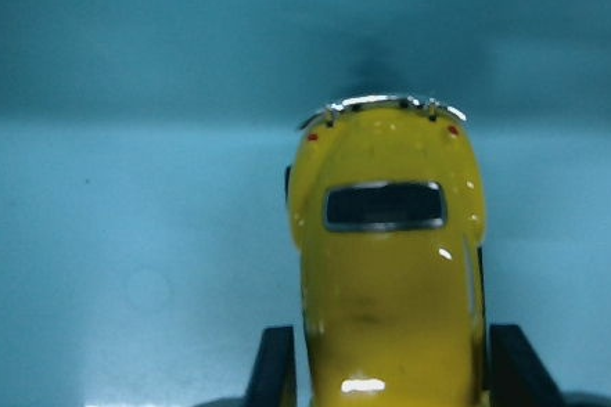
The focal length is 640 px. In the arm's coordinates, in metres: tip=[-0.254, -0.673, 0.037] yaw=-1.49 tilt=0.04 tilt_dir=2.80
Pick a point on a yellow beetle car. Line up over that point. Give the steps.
Yellow beetle car: pixel (383, 186)
Going straight down, the gripper lands at: (392, 366)
Gap right in the image: about -0.002 m
Gap up in the image: about 0.048 m
Image right, in the arm's axes = (cos(yaw), sin(yaw)) = (cos(-1.49), sin(-1.49)) = (0.081, -0.997)
Image up, in the arm's axes = (-sin(yaw), cos(yaw)) = (0.997, 0.081)
Move = gap right * image right + gap up * image up = -0.002 * (0.081, -0.997) + 0.048 * (0.997, 0.081) = (0.048, 0.006) m
Goal = tip + move = (-0.254, -0.673) + (0.048, 0.006) = (-0.206, -0.667) m
Length of the move = sqrt(0.048^2 + 0.006^2) = 0.048 m
Lined up to begin with (within 0.02 m)? 0.048 >= 0.02, so no
